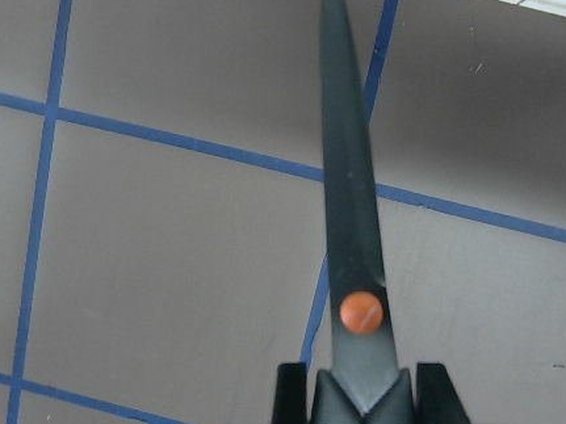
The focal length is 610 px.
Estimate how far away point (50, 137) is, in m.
0.48
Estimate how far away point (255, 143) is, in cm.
46.8
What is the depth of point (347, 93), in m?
0.17
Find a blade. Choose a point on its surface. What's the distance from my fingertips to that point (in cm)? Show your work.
Where the fingertips would meet: pixel (360, 401), depth ≈ 16.0 cm
Blade: pixel (364, 357), depth ≈ 14.3 cm
Ahead = object depth − fingertip depth = 14.3 − 16.0 = -1.7 cm
Right of the fingertips ≈ 0.0 cm
Down from the fingertips ≈ -1.7 cm
Straight-line distance = √(ahead² + right² + down²) = √((-1.7)² + 0.0² + (-1.7)²) = 2.4 cm
